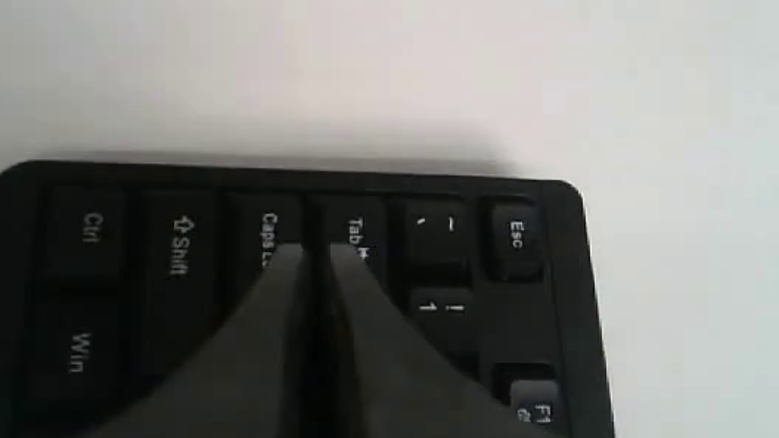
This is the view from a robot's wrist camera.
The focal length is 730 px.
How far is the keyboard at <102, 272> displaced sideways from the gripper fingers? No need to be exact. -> 4 centimeters left.
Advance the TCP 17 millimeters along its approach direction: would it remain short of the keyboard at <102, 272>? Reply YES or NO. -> YES.
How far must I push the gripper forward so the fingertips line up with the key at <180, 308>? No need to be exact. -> 3 centimeters.
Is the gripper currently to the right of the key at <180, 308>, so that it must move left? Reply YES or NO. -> YES.
